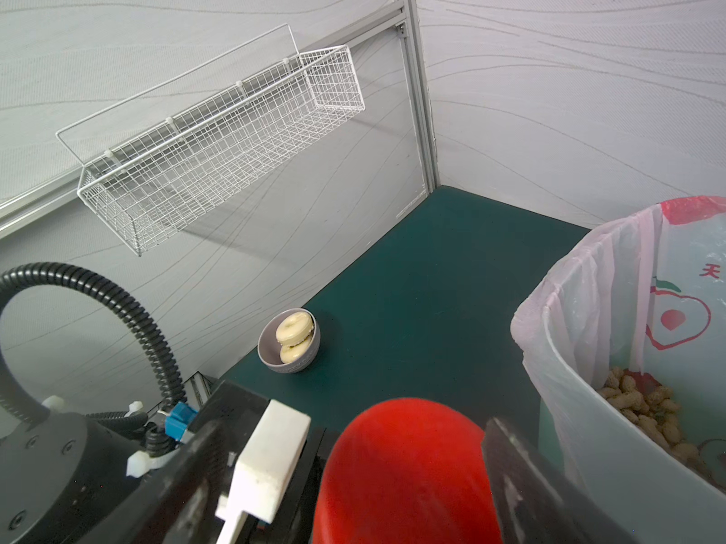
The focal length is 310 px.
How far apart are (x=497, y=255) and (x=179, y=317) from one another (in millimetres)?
644

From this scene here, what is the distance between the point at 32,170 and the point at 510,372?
0.708 m

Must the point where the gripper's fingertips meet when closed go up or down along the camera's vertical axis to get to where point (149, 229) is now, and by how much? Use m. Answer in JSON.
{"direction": "up", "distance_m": 0.109}

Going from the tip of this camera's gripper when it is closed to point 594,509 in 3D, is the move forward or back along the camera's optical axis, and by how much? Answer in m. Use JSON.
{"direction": "back", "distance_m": 0.030}

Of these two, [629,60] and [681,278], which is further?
[629,60]

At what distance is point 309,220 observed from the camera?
0.678 meters

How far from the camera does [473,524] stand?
88 millimetres

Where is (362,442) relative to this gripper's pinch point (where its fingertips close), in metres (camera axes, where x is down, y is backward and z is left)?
(0.006, -0.009, -0.003)

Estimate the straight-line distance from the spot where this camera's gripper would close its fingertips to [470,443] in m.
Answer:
0.039

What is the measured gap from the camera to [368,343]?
0.580 metres

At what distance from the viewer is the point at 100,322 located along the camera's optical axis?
49.4cm

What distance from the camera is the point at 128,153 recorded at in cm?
42.7

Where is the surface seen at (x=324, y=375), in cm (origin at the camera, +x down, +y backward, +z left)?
(17.6, -55.9, 7.1)

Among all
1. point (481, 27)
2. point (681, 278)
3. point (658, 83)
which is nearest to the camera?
point (681, 278)

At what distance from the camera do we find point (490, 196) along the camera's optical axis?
0.765 m

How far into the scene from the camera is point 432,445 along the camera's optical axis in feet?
0.334

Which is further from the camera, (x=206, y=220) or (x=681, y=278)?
(x=206, y=220)

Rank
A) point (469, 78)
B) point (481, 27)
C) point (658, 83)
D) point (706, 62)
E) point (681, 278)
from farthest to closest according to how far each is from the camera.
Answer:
point (469, 78) → point (481, 27) → point (658, 83) → point (706, 62) → point (681, 278)

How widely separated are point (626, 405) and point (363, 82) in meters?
0.649

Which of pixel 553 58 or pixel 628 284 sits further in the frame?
pixel 553 58

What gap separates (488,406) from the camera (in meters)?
0.451

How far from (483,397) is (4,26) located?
0.736m

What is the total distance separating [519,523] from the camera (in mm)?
81

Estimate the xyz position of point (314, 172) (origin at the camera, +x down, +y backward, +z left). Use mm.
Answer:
(-200, -642, 104)

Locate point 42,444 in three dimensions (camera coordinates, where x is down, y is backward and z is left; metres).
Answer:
(0.082, -0.151, 0.163)

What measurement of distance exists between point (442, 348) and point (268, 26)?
577 millimetres

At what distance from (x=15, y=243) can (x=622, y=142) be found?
921mm
